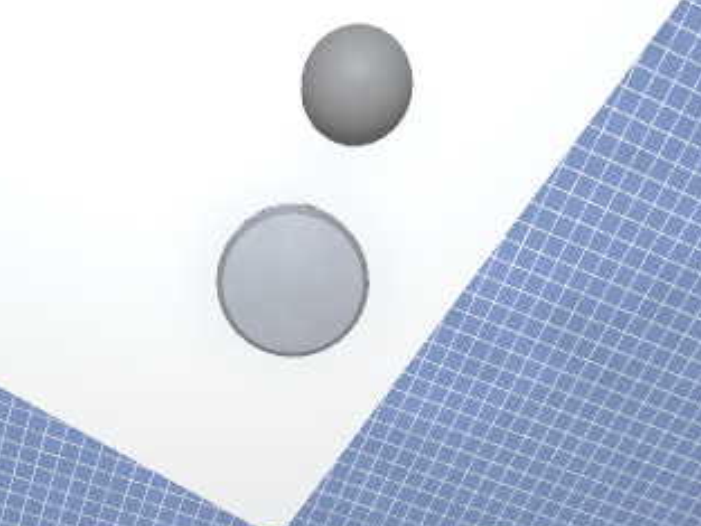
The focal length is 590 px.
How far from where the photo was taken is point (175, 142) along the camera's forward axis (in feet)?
1.117

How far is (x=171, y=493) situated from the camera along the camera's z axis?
0.372 m

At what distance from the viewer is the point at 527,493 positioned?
0.399 metres

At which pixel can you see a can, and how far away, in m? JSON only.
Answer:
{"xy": [292, 280], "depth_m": 0.324}

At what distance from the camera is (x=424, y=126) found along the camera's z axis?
0.355 m

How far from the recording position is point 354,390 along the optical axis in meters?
0.374

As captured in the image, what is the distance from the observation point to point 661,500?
410mm

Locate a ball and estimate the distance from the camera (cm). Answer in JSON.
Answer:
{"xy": [357, 86], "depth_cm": 29.2}

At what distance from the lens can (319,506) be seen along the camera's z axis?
1.262 feet

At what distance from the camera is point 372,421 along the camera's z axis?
37.9 centimetres
